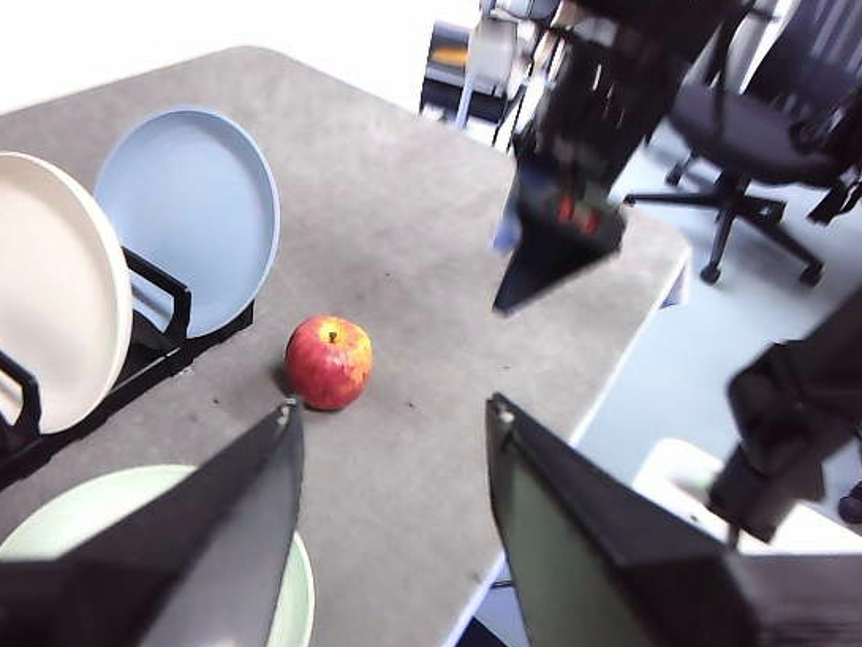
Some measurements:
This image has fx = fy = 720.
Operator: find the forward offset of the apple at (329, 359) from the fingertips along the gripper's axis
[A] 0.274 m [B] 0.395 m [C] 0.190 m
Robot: [B]
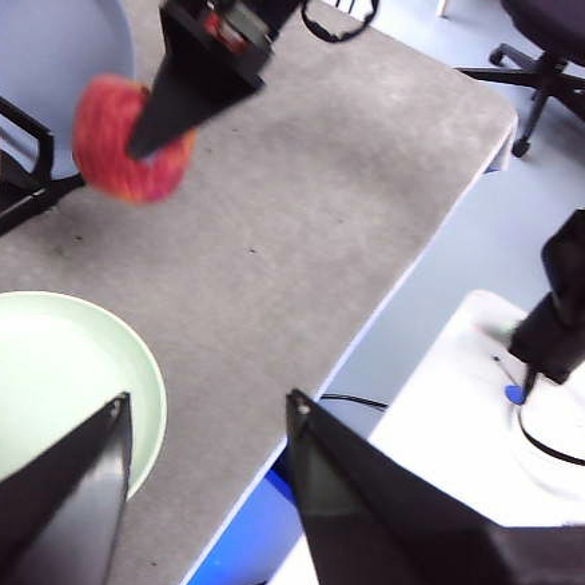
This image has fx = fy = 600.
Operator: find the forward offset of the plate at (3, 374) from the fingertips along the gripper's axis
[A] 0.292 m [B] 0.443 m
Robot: [A]
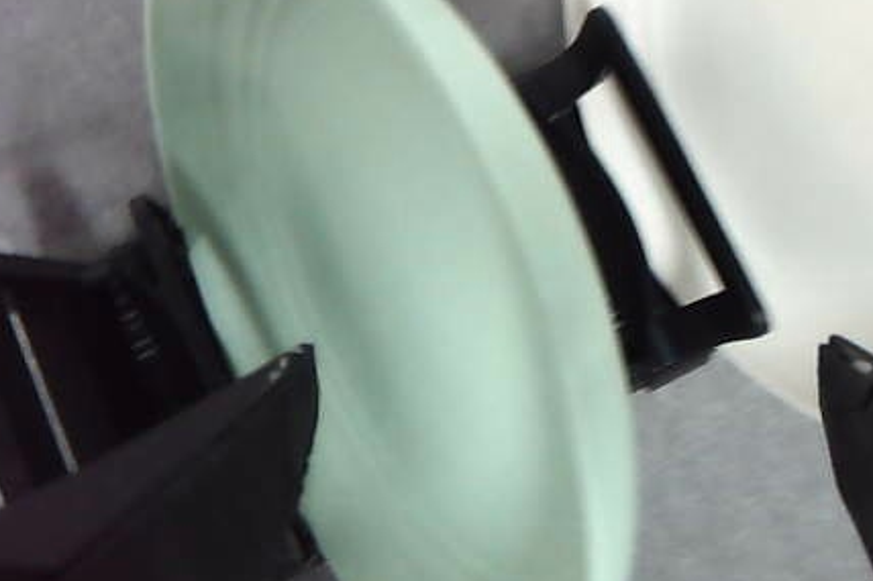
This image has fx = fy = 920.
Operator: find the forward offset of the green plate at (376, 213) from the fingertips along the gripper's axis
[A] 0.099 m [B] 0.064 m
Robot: [A]
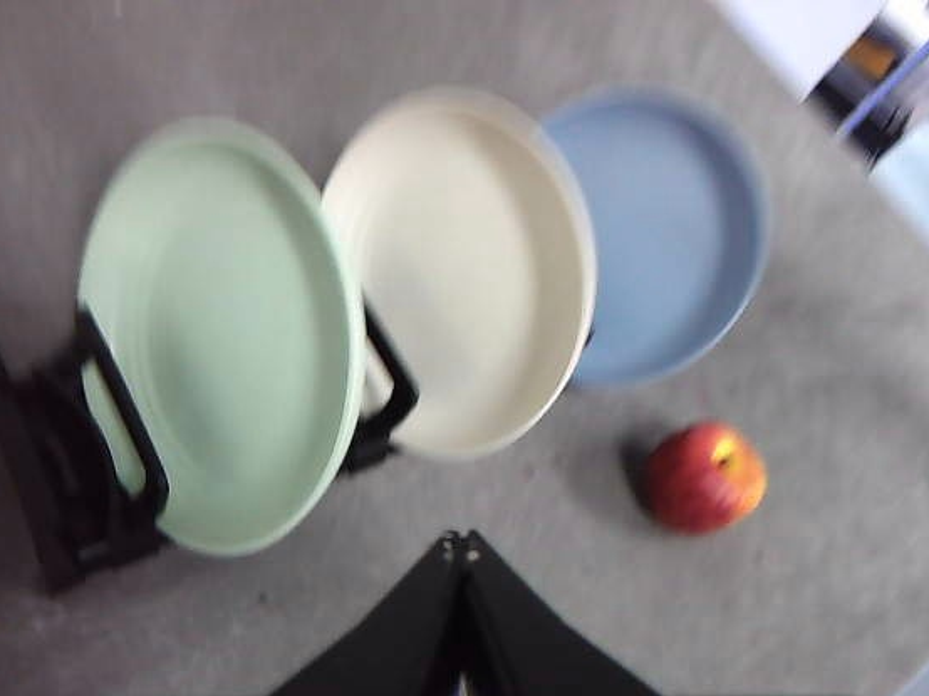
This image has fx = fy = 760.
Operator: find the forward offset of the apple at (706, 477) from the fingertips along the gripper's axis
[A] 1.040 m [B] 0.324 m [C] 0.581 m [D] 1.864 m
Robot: [B]
